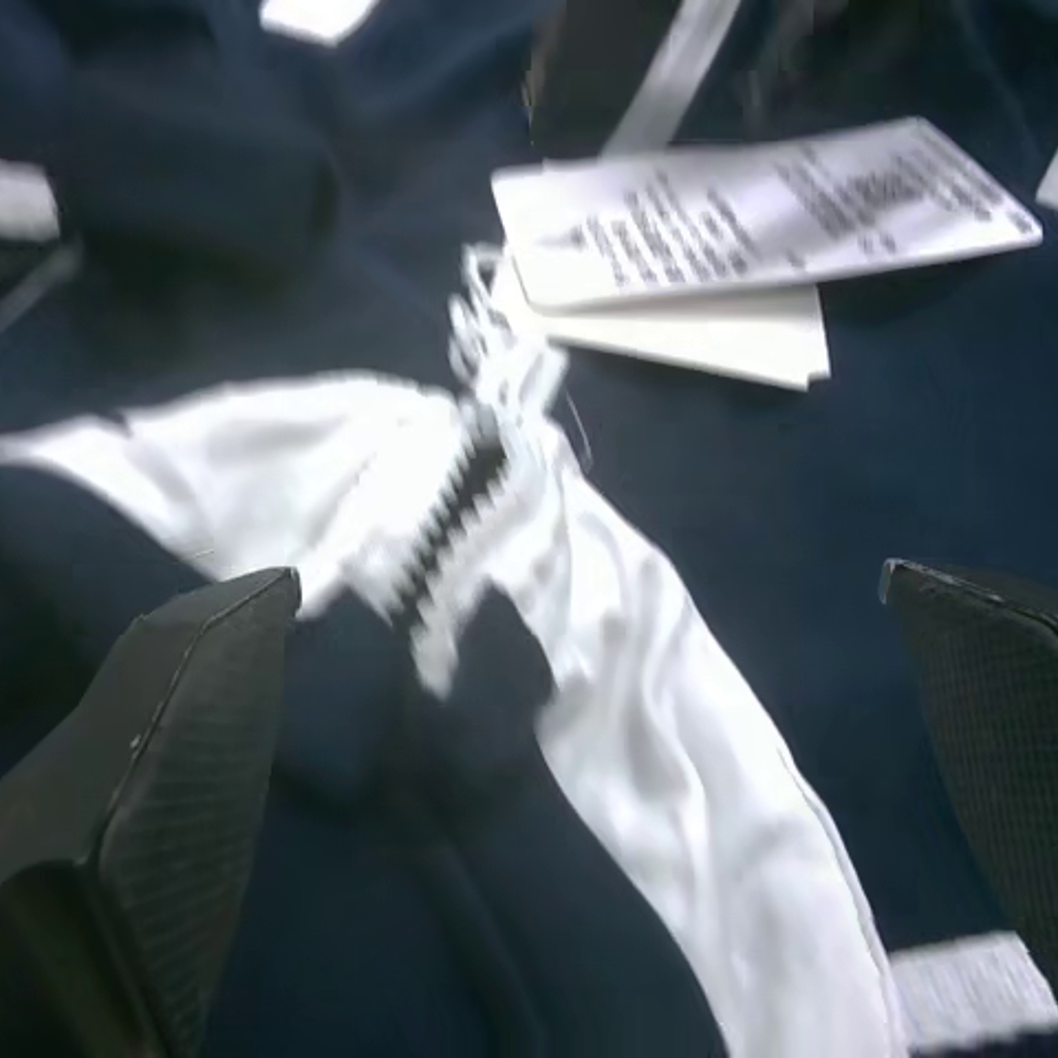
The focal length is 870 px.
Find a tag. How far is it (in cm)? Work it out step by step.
Position in the image: (889, 197)
Edge pixels: (507, 245), (996, 183)
Size in the image = √((996 − 507)² + (245 − 183)²) = 493 px
Real size ≈ 11.9 cm
Distance from the camera = focal length × real size / size in the image = 870 × 11.9 / 493 = 21.0 cm
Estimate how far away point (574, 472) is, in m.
0.154
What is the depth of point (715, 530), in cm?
15.9
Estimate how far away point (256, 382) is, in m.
0.167
